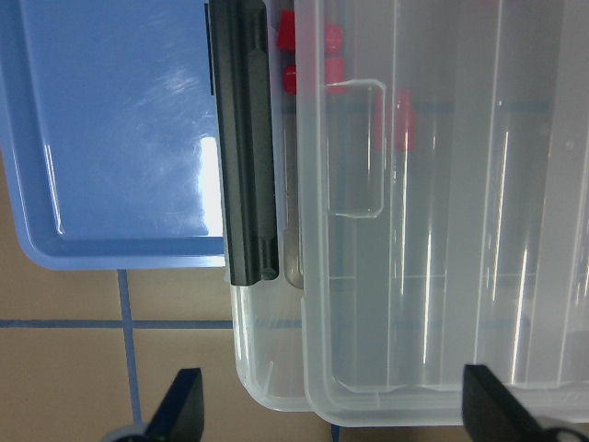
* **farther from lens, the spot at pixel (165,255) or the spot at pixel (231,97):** the spot at pixel (165,255)
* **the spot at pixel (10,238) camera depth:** 46 centimeters
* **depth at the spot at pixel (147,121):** 43 centimeters
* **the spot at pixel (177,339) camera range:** 49 centimeters
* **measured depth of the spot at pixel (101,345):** 49 centimeters
